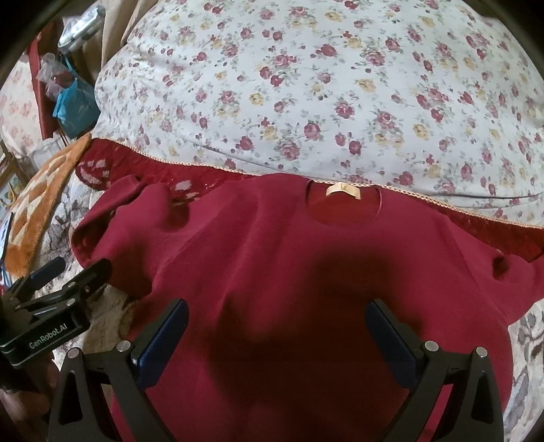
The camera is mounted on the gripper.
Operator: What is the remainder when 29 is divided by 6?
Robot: It is 5
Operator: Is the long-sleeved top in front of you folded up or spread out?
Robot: Spread out
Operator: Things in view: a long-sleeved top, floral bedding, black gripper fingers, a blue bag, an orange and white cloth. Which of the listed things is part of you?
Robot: Fingers
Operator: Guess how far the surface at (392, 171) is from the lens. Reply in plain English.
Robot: Somewhere near 0.261 m.
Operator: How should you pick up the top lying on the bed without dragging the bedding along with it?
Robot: Pinch only the top's fabric at a shoulder or edge, then lift slowly and check that the bedding stays put.
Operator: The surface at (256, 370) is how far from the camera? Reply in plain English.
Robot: I'd estimate 0.122 m.
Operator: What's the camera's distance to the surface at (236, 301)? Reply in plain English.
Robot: Around 0.153 m.
